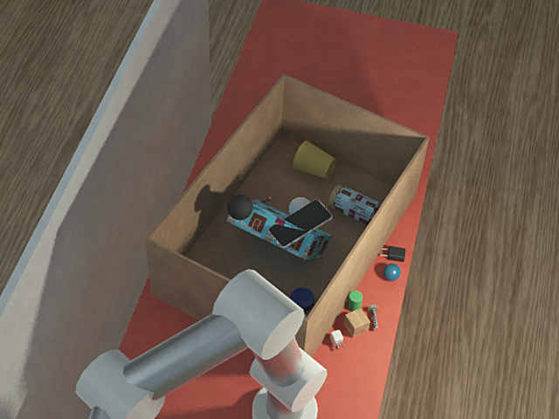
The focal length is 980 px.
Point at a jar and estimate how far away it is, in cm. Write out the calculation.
Position in the image: (353, 204)
Endpoints: (348, 216), (358, 193)
Size in pixels = √((358 - 348)² + (216 - 193)²) = 25 px
Real size ≈ 6.2 cm
Depth = focal length × real size / size in pixels = 980 × 6.2 / 25 = 243.0 cm
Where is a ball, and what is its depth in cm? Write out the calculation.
Position in the image: (239, 207)
Endpoints: (227, 206), (252, 206)
Size in pixels = 252 - 227 = 25 px
Real size ≈ 5.7 cm
Depth = focal length × real size / size in pixels = 980 × 5.7 / 25 = 223.4 cm
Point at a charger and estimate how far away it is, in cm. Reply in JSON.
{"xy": [395, 253], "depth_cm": 236.7}
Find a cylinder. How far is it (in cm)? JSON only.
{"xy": [303, 298], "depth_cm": 227.6}
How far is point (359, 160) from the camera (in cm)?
252.0
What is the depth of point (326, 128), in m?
2.502
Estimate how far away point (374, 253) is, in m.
2.343
